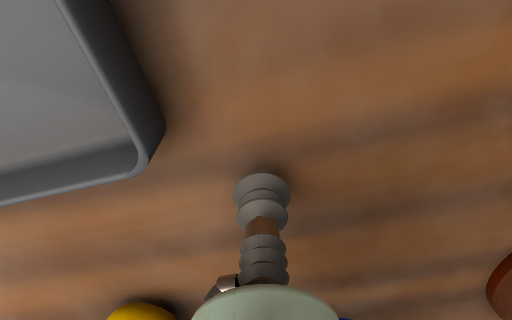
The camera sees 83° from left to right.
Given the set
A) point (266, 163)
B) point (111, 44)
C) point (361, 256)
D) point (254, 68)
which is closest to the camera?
point (111, 44)

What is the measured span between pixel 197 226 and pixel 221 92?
0.237 feet

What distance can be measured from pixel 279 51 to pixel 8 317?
24.3cm

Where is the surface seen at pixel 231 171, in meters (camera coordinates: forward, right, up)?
(0.128, -0.011, -0.005)

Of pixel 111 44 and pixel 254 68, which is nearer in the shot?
pixel 111 44

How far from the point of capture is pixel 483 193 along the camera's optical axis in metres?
0.14

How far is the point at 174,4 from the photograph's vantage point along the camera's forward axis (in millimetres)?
93

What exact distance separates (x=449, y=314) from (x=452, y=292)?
2.5cm

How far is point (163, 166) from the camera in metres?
0.13

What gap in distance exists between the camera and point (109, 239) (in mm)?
152

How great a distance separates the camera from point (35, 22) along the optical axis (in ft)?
0.30

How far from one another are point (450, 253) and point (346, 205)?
0.234 feet

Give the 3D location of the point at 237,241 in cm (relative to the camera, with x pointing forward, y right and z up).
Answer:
(15.3, -1.0, -4.3)

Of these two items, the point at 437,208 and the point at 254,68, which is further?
the point at 437,208

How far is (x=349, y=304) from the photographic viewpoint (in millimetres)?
185

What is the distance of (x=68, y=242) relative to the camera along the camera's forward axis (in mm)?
154

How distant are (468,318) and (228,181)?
0.628ft

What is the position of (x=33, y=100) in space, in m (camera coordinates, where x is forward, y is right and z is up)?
(0.107, -0.082, 0.022)

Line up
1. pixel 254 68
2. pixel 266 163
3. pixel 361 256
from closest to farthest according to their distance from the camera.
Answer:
1. pixel 254 68
2. pixel 266 163
3. pixel 361 256

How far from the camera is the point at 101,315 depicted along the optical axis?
0.630 feet

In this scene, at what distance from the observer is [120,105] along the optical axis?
8.2 cm

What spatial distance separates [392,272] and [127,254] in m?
0.15

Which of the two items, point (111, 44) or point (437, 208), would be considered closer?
point (111, 44)
